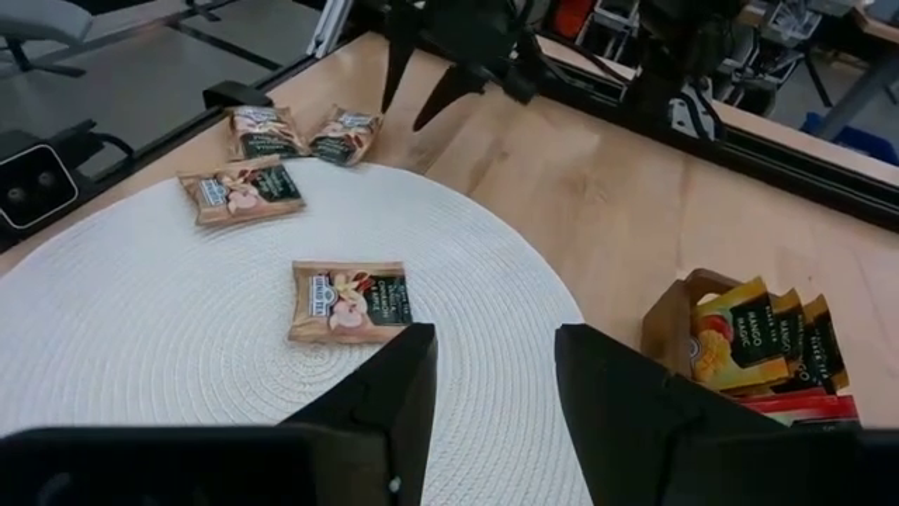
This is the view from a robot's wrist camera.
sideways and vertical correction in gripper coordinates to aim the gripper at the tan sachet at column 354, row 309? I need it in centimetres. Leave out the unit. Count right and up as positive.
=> -7.3, -7.7
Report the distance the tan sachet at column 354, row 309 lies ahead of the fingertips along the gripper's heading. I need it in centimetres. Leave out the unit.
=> 16.1
